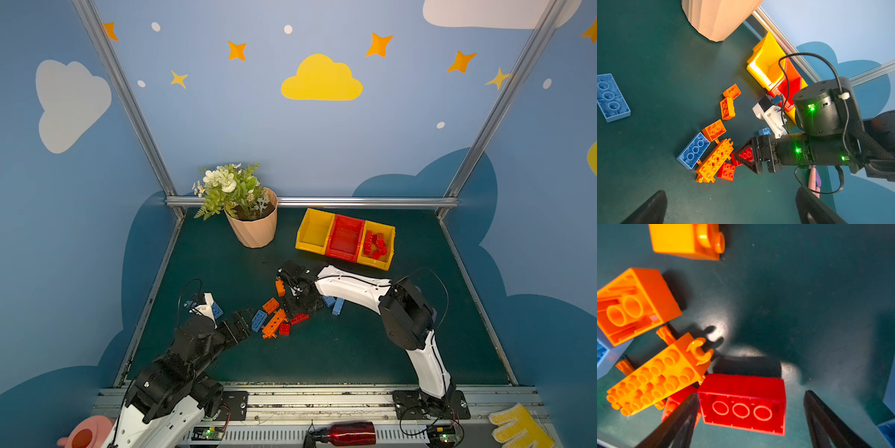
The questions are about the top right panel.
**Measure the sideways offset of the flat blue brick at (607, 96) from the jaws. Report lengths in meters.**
0.18 to the left

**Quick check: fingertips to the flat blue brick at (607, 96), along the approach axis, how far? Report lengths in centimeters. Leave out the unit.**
13

